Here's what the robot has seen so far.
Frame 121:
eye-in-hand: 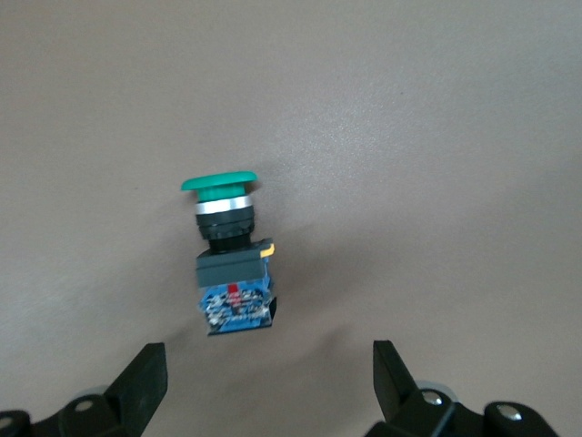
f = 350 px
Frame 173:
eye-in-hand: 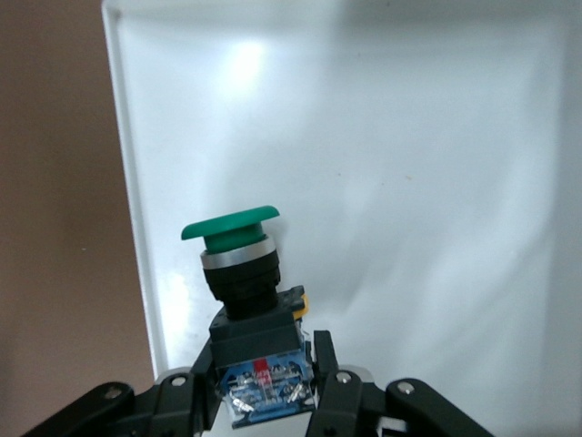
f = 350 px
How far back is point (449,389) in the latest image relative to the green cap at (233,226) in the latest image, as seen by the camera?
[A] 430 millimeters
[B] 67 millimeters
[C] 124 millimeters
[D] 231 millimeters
C
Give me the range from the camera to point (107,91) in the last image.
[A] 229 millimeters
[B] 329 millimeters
A
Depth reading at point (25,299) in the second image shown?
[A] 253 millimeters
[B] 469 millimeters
A
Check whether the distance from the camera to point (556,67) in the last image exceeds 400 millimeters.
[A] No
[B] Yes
A
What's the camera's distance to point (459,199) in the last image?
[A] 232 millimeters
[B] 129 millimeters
A
